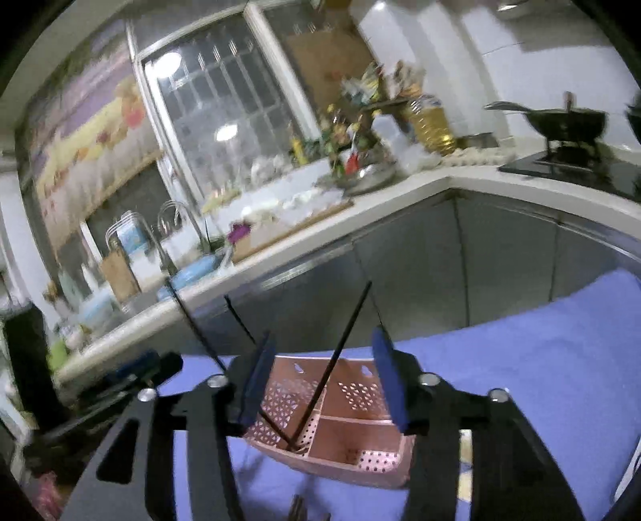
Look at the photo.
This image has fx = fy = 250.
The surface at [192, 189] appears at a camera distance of 109.0 centimetres.
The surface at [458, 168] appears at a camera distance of 67.3 centimetres.
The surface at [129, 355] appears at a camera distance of 62.1 centimetres.
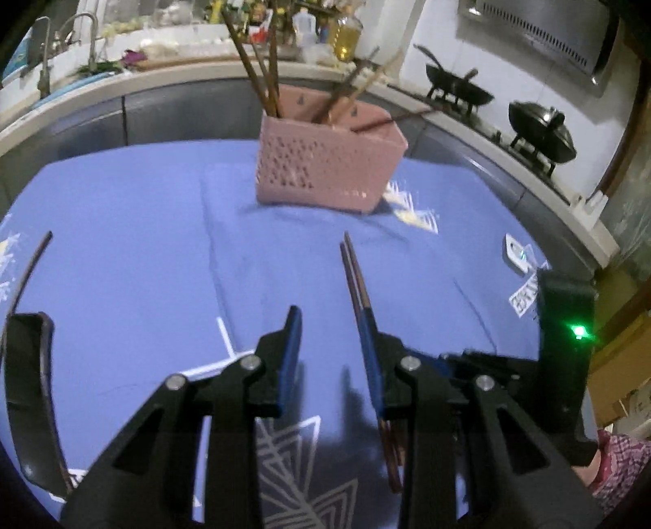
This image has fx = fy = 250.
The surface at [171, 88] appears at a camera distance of 40.9 centimetres.
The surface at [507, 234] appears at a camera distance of 41.9 centimetres.
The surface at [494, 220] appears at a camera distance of 47.0 centimetres.
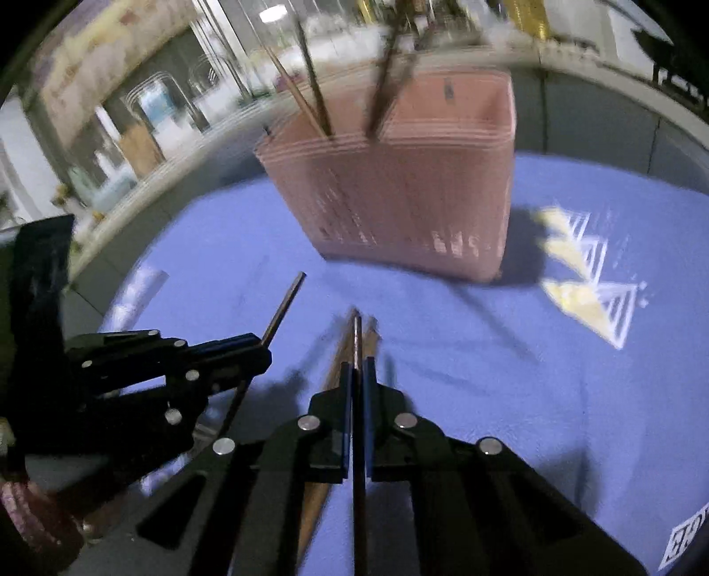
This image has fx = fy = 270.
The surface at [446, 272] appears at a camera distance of 19.0 centimetres.
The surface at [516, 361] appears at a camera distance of 14.0 centimetres.
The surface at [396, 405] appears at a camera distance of 8.8 centimetres.
